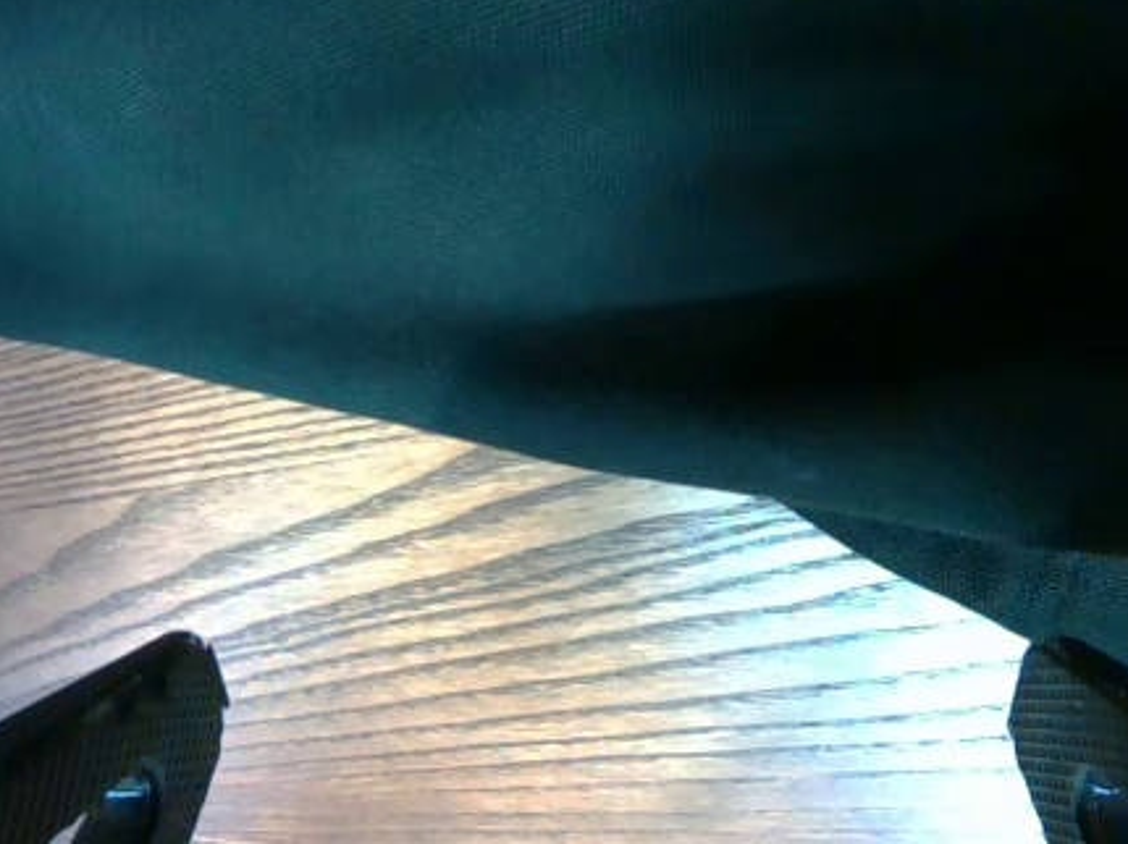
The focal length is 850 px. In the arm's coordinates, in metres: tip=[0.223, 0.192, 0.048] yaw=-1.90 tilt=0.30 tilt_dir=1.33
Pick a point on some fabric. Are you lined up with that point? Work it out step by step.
Fabric: at (625, 161)
Where the gripper would land: (702, 470)
Gap right in the image ≈ -0.017 m
Gap up in the image ≈ 0.045 m
Image right, in the arm's axes = (cos(yaw), sin(yaw)) = (cos(-1.90), sin(-1.90)) = (-0.323, -0.946)
Image up, in the arm's axes = (-sin(yaw), cos(yaw)) = (0.946, -0.323)
Move = gap right × image right + gap up × image up = -0.017 × (-0.323, -0.946) + 0.045 × (0.946, -0.323) = (0.048, 0.002) m
Goal = tip + move = (0.223, 0.192) + (0.048, 0.002) = (0.271, 0.194) m
Distance to move = √(0.048² + 0.002²) = 0.048 m
Lined up (within 0.02 m)? 0.048 ≥ 0.02, so no
